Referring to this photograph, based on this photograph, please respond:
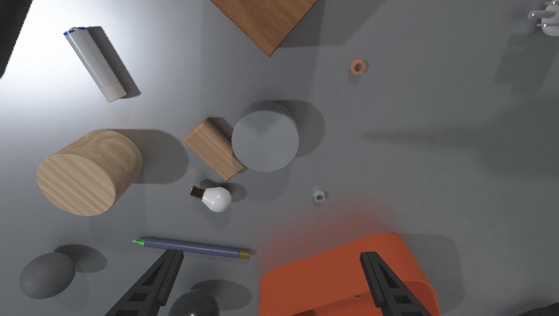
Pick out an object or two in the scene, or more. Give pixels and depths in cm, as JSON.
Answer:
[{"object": "pen", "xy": [194, 248], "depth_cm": 27.5}, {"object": "nut", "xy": [321, 197], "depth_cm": 25.8}, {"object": "battery", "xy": [95, 62], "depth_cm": 18.5}, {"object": "block", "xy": [213, 149], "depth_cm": 21.5}, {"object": "cylinder", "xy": [265, 137], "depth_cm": 19.9}, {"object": "bulb", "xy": [213, 197], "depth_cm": 23.3}]

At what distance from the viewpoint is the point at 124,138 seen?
22.1cm

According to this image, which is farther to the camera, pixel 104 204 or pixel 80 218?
pixel 80 218

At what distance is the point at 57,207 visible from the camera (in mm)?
255

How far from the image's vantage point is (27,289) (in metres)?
0.245

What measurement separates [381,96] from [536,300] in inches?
14.63

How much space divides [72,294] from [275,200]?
0.272 metres

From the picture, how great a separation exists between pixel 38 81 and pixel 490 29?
34.1 centimetres

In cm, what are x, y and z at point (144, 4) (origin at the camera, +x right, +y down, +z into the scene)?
(-9.2, -10.5, 18.1)

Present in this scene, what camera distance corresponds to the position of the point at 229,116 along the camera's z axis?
0.220m

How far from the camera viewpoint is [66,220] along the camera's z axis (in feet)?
0.861

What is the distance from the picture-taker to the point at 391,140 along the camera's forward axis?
23.5cm

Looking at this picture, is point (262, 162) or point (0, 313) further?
point (0, 313)

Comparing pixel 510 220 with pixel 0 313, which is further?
pixel 0 313

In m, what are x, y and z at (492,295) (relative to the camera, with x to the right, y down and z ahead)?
(0.273, 0.176, 0.340)

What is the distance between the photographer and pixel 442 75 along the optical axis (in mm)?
210

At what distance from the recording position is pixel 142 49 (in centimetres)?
19.4

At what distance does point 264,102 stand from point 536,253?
0.360 meters
